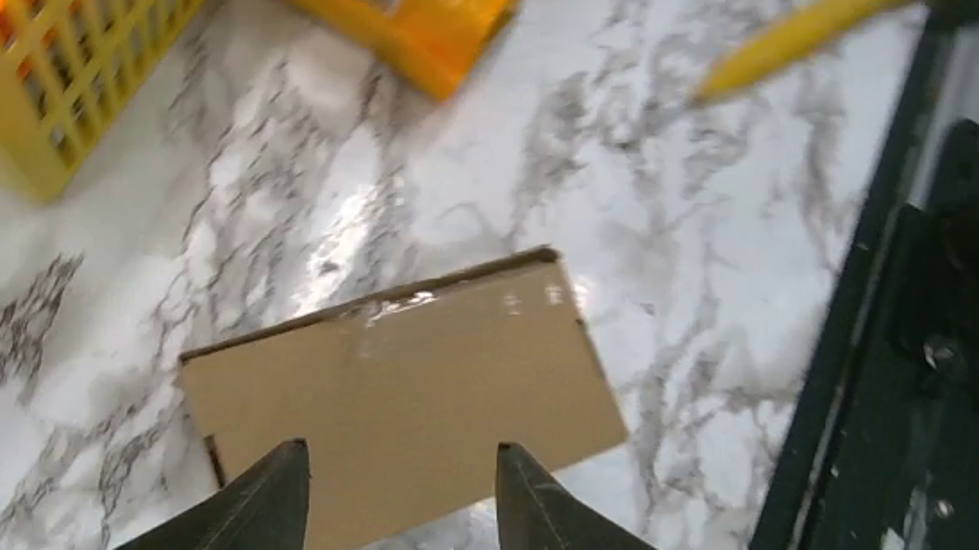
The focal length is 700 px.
Q: Where's the yellow basket located at (2, 45) relative to the claw, left or right? Use a full sentence.
A: Aligning the TCP with the yellow basket located at (2, 45) requires a shift to the left.
Q: How far does the box located at (402, 384) sit from the gripper fingertips (inches)? No need to be exact. Use a full sentence.
A: From the fingertips, the distance to the box located at (402, 384) comes to 6 inches.
